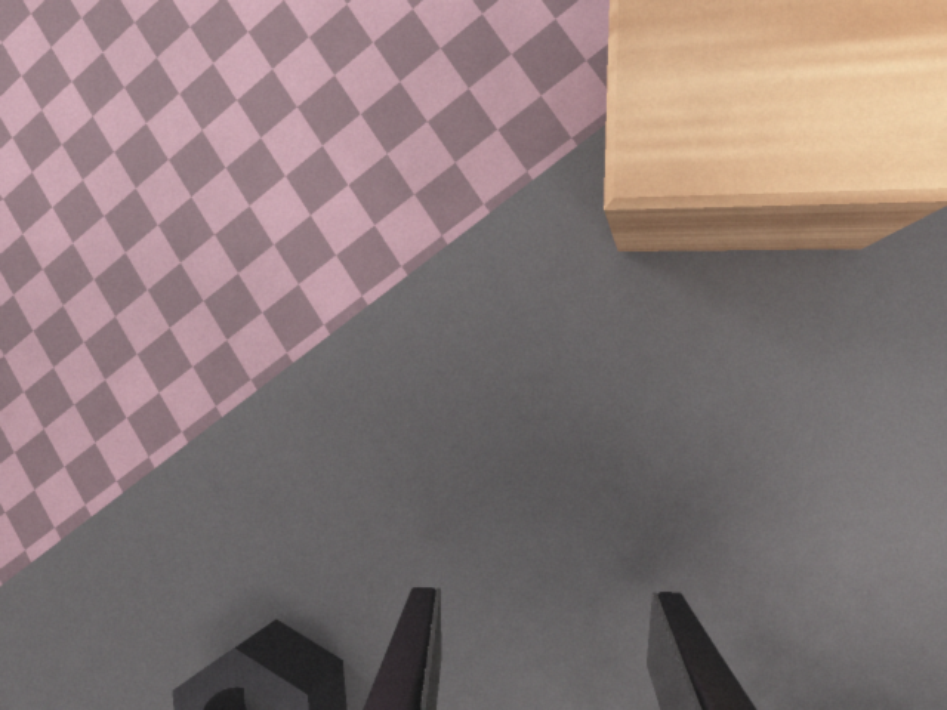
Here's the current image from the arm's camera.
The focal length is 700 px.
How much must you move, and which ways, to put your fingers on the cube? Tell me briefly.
28 millimetres to the right, 83 millimetres up and 6 millimetres back.
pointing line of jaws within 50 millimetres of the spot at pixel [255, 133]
No.
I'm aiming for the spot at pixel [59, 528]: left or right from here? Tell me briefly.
That's left.
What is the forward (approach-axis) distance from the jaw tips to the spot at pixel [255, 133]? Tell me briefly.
Still 66 millimetres.
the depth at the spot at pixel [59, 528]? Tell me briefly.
Roughly 179 millimetres from the viewpoint.
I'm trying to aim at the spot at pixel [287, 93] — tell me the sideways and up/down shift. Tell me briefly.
Jog 58 millimetres to the left and 94 millimetres up.
